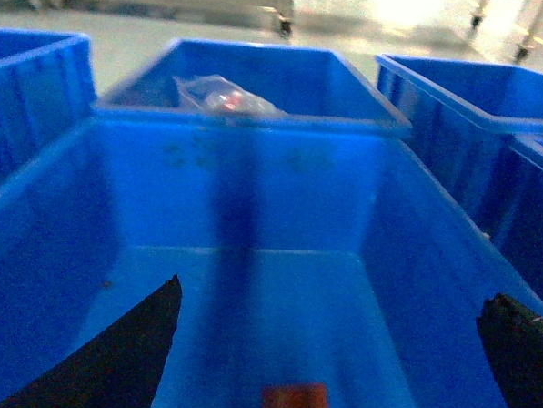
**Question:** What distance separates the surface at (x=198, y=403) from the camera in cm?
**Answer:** 30.1

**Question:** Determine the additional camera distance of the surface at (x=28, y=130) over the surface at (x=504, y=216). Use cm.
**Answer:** 13.0

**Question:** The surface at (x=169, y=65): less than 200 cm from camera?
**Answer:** yes

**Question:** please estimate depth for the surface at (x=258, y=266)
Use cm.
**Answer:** 43.4

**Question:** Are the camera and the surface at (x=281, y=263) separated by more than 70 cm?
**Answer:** no

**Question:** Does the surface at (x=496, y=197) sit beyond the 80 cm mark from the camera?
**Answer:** no

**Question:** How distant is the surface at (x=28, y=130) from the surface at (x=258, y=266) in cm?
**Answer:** 42.4

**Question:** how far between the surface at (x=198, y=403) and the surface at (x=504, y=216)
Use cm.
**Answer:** 40.7

